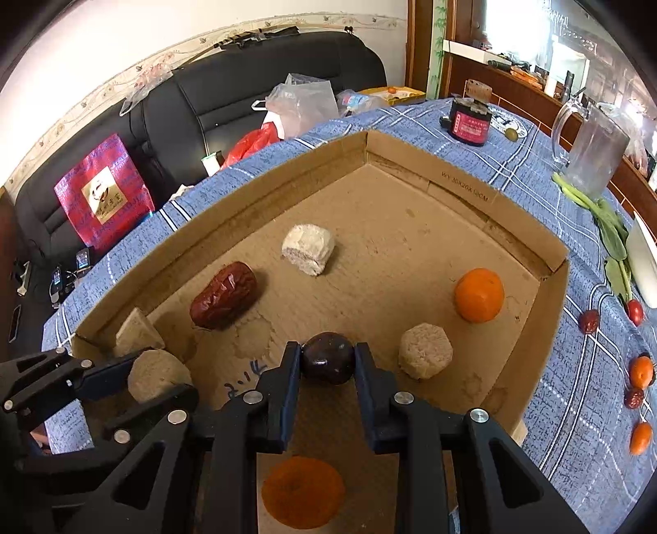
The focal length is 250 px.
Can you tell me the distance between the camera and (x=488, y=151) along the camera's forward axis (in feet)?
0.82

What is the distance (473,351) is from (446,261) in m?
0.07

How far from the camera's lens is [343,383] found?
0.385 feet

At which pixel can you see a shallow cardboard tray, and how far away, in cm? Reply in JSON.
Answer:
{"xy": [254, 198], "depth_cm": 17.3}

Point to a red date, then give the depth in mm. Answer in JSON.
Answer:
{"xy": [223, 295], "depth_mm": 129}

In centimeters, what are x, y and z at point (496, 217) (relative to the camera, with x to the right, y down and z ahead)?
(13.1, -5.0, 15.5)

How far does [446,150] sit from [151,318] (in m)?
0.34

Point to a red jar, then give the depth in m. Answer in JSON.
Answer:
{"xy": [469, 123], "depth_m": 0.234}

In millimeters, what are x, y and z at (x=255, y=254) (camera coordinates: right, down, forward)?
(-49, -21, 175)

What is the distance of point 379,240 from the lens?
173mm

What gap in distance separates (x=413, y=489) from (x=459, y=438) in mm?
29

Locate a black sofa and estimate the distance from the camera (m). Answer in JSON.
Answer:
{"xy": [247, 94], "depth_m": 0.718}

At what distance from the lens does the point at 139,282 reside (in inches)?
5.47

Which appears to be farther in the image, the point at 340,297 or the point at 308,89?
the point at 308,89

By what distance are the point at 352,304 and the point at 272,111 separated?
0.67 metres

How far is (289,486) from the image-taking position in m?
0.08

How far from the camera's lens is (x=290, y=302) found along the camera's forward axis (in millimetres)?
151

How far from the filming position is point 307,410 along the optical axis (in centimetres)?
11.8

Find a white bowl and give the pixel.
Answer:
(644, 262)

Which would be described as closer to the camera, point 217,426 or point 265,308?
point 217,426

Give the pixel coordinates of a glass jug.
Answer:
[591,155]

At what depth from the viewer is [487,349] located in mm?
127

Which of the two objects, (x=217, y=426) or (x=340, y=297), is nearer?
(x=217, y=426)
